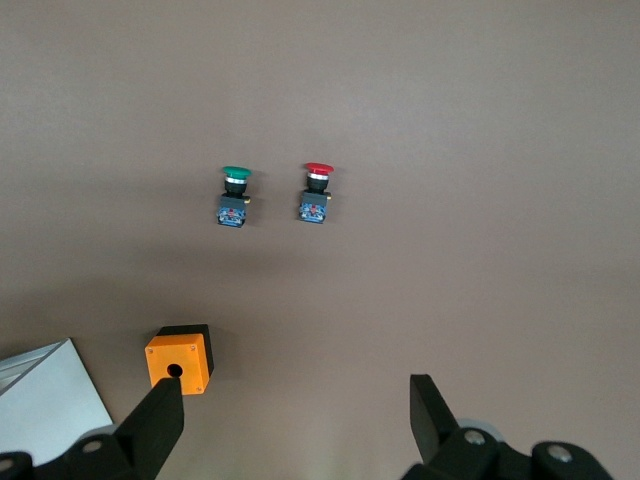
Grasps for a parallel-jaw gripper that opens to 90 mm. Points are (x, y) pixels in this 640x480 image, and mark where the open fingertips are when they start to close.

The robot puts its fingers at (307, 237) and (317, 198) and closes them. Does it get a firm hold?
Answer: No

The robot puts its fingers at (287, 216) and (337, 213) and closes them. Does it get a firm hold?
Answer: Yes

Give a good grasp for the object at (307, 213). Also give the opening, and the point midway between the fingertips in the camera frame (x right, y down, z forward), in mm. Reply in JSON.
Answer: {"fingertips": [[296, 189], [336, 195]], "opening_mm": 56, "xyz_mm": [-8, -68, 538]}

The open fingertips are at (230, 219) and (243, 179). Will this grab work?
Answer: No

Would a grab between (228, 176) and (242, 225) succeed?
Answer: No

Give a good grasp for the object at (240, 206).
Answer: [[216, 192], [258, 200]]

